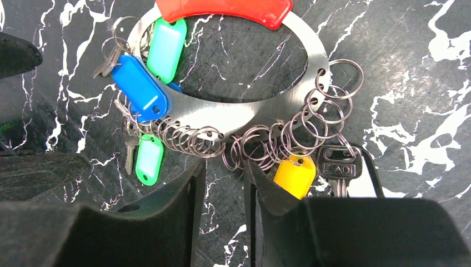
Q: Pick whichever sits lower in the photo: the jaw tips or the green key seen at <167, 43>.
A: the jaw tips
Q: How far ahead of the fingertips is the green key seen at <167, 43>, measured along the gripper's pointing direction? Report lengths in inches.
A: 2.5 inches
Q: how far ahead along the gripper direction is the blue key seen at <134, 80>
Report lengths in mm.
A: 50 millimetres
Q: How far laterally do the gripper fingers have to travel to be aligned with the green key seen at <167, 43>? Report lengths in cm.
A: 3.6 centimetres to the left
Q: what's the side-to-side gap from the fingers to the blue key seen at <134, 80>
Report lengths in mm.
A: 59 millimetres to the left
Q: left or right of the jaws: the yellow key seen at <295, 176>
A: right
